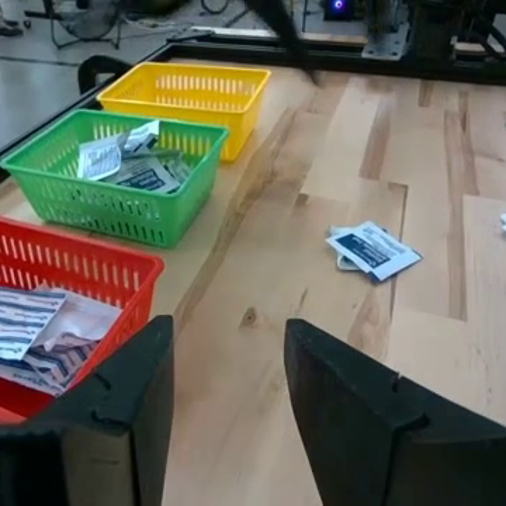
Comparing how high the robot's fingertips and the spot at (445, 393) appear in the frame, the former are higher.
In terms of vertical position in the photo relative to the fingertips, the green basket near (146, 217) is further up.
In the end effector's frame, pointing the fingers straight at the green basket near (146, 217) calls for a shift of 4 cm left and 3 cm down.
